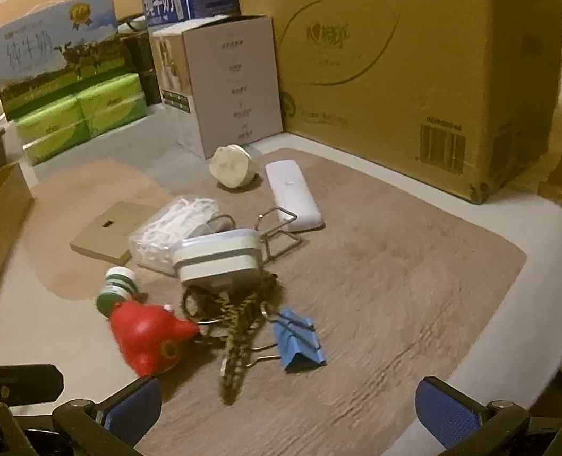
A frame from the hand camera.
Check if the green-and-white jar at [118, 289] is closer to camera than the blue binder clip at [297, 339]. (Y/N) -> N.
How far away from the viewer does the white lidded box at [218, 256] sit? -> 26.5 cm.
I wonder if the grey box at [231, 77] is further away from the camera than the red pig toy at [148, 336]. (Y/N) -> Y.
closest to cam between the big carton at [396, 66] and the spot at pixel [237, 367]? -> The spot at pixel [237, 367].
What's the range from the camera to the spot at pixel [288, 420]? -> 21.1 cm.
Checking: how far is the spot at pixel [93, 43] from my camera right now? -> 68.2 cm.
